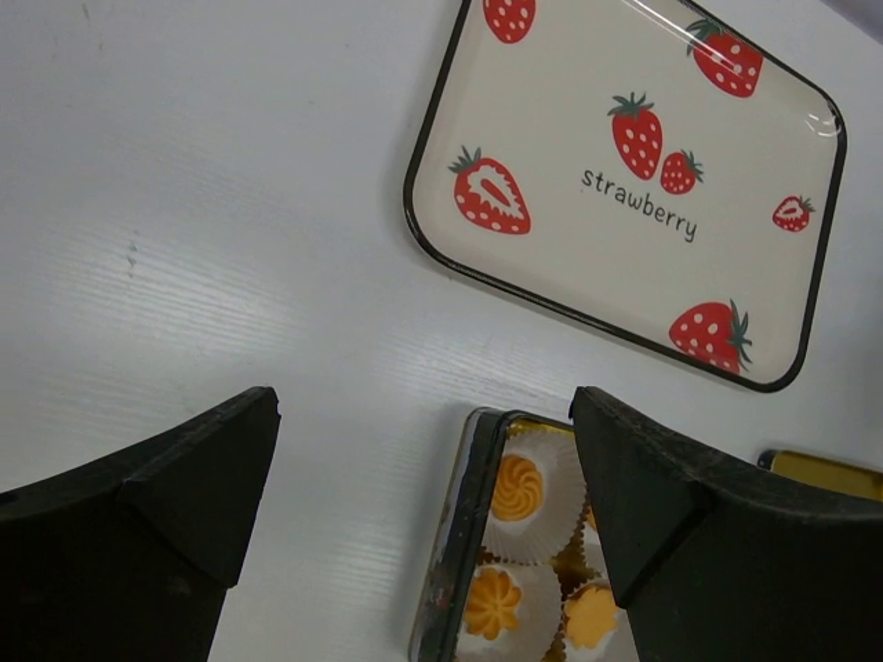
Prompt: To drag the strawberry tray seen at (x=624, y=166) away from the centre of the photo, which way should it be pulled, right or left?
Response: Right

Prompt: If this photo were rotated 90 degrees counterclockwise, would the strawberry tray seen at (x=624, y=166) end up nearer the top or bottom?
Response: Top

